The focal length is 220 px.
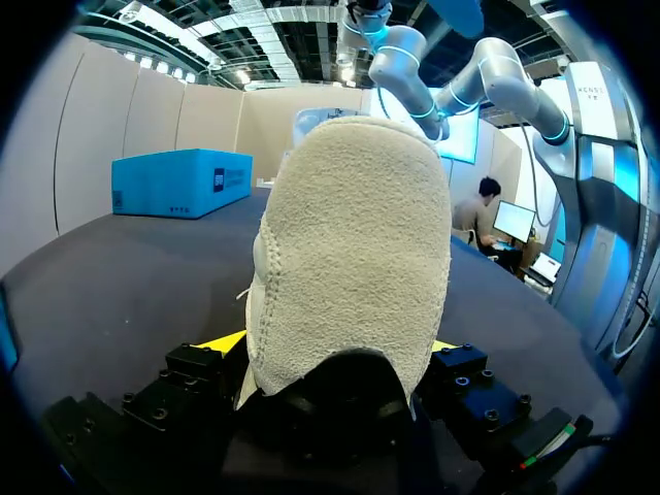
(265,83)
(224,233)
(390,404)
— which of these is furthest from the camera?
(265,83)

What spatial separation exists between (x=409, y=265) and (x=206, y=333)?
5.48 inches

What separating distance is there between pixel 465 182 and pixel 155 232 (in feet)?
7.848

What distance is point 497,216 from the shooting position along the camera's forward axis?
6.562 ft

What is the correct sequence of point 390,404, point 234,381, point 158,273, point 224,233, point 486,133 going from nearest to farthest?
1. point 390,404
2. point 234,381
3. point 158,273
4. point 224,233
5. point 486,133

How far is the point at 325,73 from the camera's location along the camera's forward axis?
402.2cm

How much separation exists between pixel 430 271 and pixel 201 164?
43.9 cm

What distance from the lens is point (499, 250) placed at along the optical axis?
5.345 feet

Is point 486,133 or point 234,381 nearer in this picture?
point 234,381

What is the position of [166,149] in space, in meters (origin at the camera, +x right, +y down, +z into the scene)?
(-1.786, -1.152, 1.721)

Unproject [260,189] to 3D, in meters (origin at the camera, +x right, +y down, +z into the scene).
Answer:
(-0.299, -0.283, 0.910)

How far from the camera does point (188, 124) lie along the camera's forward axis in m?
1.782

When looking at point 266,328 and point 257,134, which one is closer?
point 266,328

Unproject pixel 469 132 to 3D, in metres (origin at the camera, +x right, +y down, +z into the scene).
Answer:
(1.129, -0.957, 1.265)

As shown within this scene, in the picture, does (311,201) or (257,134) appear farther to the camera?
(257,134)

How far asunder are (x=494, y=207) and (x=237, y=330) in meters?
2.861

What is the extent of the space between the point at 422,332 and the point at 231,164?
581 millimetres

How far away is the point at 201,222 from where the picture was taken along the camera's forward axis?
361mm

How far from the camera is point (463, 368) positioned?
0.061 meters

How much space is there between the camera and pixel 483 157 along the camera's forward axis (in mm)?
1750

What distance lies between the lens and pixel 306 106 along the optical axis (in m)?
2.038

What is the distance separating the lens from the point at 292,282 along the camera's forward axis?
0.061m
